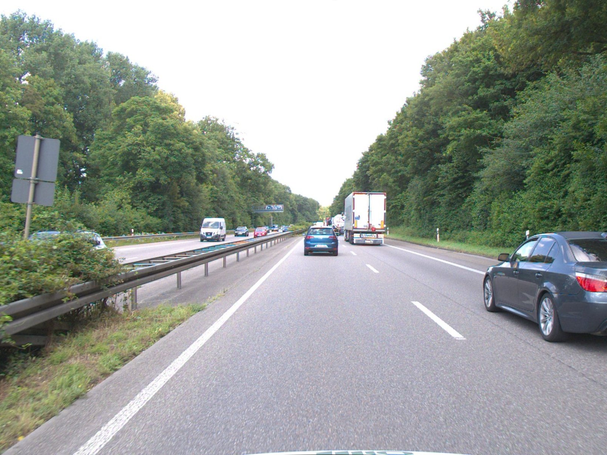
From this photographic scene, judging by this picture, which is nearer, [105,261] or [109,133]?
[105,261]

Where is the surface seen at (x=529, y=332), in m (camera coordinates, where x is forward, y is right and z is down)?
(8.62, 3.23, 1.44)

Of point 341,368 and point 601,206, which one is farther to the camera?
point 601,206

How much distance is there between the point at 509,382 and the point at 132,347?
14.0 feet

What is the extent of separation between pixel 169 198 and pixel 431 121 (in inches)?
1316

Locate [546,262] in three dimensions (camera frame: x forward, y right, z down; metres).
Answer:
(9.06, 3.65, 0.51)

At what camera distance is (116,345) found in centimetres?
760

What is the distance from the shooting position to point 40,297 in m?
6.86

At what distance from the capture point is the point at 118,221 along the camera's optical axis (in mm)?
56190

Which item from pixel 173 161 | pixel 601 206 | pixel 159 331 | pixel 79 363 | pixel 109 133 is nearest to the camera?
pixel 79 363

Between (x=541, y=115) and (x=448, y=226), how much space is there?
23524mm

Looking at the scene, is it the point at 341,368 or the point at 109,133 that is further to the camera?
the point at 109,133

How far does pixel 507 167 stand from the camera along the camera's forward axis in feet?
112

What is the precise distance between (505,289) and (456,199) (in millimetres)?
43577

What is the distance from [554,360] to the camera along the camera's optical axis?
6879 mm

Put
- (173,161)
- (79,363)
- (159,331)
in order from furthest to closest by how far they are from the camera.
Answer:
(173,161) > (159,331) > (79,363)

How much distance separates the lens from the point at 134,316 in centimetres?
1012

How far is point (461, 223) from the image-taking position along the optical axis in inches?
1988

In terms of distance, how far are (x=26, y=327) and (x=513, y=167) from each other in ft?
102

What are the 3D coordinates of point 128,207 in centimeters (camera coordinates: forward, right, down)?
(6088, -1715, -185)

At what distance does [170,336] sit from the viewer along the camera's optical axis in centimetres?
845

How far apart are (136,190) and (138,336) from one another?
2624 inches

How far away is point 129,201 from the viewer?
6884 cm
